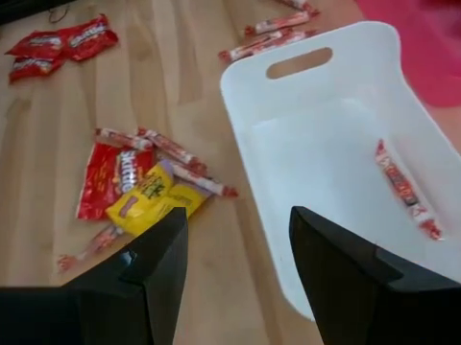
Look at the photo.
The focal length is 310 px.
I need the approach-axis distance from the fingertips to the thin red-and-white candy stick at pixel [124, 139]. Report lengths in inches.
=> 8.6
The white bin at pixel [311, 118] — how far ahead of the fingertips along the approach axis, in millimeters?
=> 202
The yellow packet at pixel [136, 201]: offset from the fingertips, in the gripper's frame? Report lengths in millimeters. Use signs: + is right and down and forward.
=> (-80, 63, 147)
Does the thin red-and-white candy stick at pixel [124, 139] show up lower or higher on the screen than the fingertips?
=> Higher.
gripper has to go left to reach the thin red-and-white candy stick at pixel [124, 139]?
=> Yes.
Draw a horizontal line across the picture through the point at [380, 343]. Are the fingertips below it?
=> No.
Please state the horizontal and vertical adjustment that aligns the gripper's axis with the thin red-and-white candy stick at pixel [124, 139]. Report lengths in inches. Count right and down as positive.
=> (-4.2, 1.1)
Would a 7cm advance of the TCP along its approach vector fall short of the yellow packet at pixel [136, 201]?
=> Yes.
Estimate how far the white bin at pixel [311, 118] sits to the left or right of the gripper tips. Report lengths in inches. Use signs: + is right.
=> 3.1
